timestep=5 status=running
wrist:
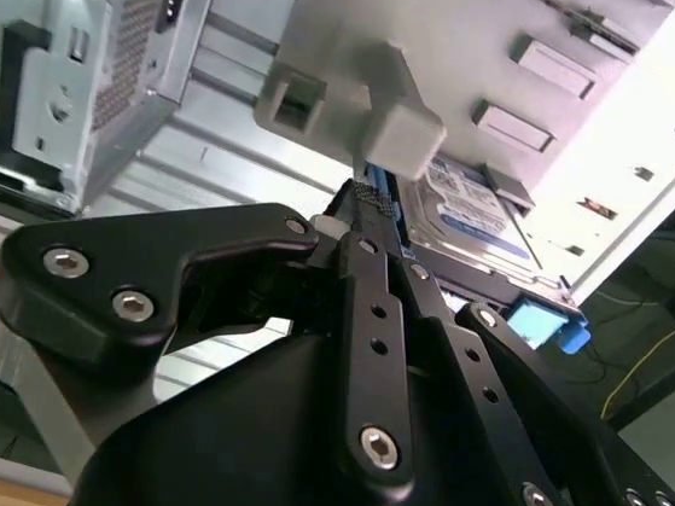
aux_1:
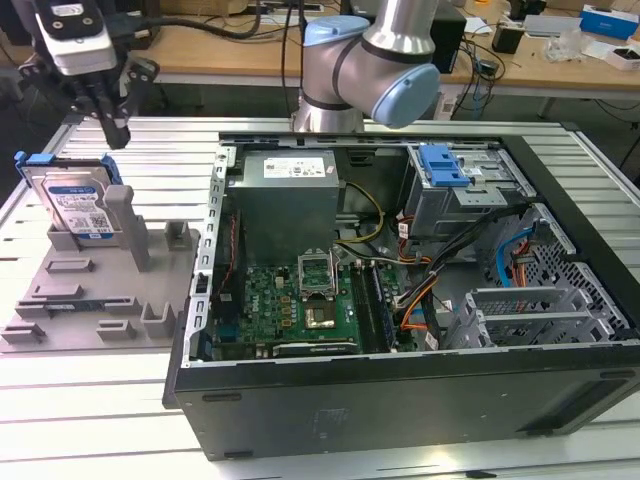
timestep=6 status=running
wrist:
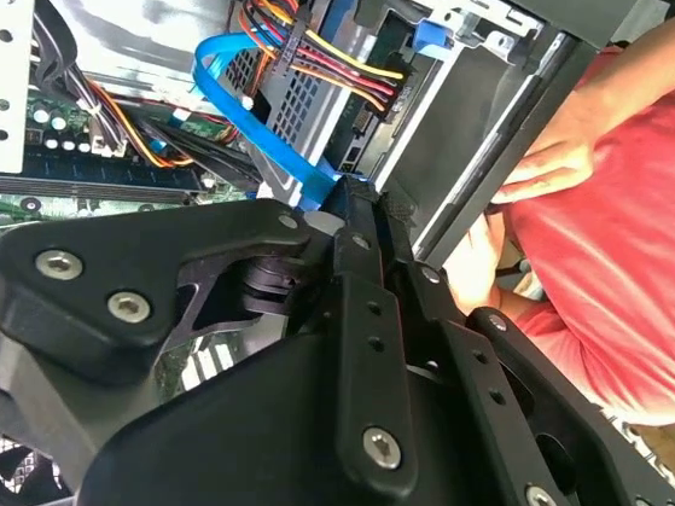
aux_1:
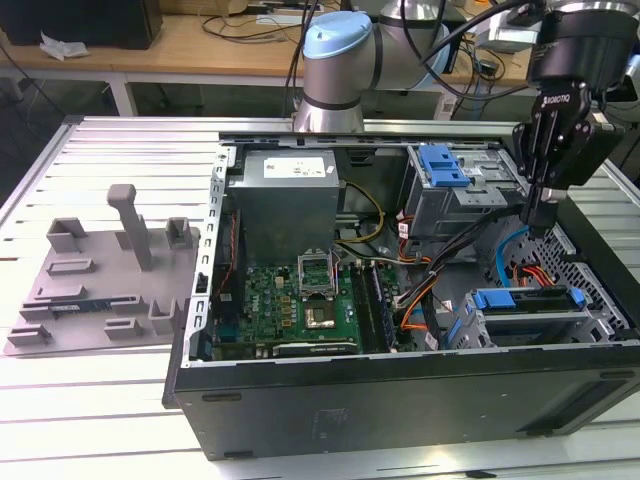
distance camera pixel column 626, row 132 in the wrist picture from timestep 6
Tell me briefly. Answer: Close to 67.9 cm.
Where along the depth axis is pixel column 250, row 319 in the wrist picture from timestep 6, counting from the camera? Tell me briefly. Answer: Roughly 11.0 cm from the viewpoint.
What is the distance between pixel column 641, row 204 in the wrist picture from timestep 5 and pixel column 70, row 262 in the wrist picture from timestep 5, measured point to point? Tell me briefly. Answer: Roughly 42.7 cm in a straight line.
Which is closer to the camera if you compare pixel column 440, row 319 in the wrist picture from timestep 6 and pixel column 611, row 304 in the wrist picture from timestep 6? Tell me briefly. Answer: Pixel column 440, row 319 in the wrist picture from timestep 6 is closest.
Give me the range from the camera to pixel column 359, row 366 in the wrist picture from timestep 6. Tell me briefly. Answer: Approximately 7.5 cm.
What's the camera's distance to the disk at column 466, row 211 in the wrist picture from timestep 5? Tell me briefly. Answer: I'd estimate 27.8 cm.
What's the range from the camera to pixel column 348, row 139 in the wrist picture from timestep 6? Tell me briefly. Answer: 21.7 cm, roughly.
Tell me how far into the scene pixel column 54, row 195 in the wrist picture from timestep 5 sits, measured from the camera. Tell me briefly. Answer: The depth is 19.6 cm.
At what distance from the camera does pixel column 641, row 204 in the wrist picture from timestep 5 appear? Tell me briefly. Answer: Roughly 38.6 cm from the viewpoint.
